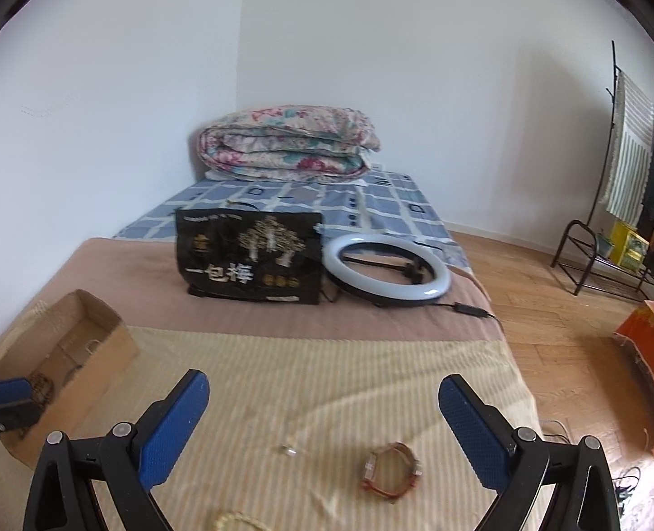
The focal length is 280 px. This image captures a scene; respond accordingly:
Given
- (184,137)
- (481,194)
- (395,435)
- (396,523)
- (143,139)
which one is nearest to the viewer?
(396,523)

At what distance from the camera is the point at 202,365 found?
312 millimetres

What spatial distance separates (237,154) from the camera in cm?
104.6

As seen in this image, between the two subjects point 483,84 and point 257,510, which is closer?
point 257,510

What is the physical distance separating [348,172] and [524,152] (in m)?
1.214

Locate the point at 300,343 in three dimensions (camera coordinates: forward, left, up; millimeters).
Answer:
(357, 35, -104)

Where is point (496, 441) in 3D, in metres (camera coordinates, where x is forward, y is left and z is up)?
(0.058, -0.051, -0.050)

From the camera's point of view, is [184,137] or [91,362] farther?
[184,137]

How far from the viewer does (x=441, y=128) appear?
134.8cm

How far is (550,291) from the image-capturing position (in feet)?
3.802

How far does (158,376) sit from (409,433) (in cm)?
31.1

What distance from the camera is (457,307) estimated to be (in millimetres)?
446

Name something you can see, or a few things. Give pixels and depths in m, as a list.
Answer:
- reddish-brown watch [391,471]: 0.214 m

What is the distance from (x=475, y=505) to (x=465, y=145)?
5.464 ft

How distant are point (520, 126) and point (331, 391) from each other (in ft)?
5.953

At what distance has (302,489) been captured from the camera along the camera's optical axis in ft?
0.646

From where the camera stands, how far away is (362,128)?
968mm

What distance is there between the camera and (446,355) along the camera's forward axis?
1.154 ft
